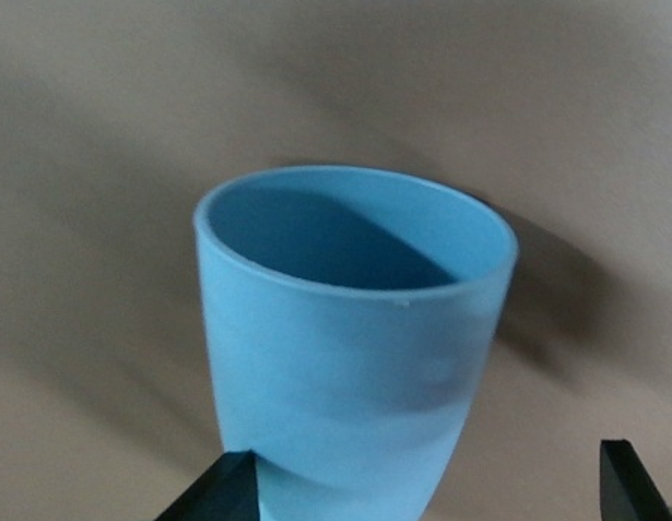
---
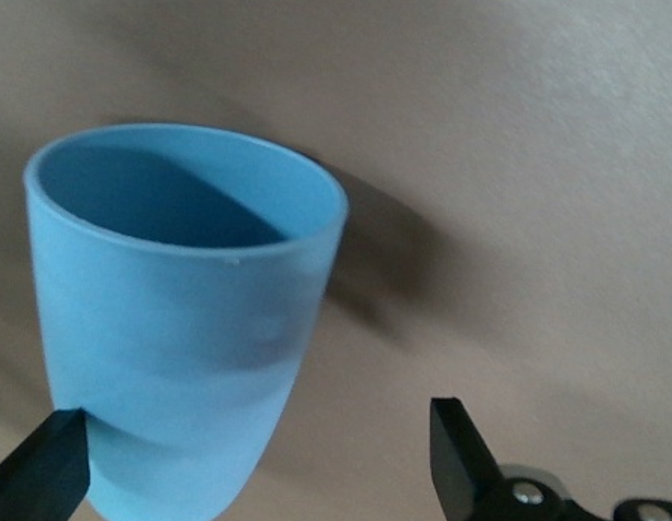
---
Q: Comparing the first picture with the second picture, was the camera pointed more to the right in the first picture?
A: No.
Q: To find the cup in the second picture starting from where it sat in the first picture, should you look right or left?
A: Left.
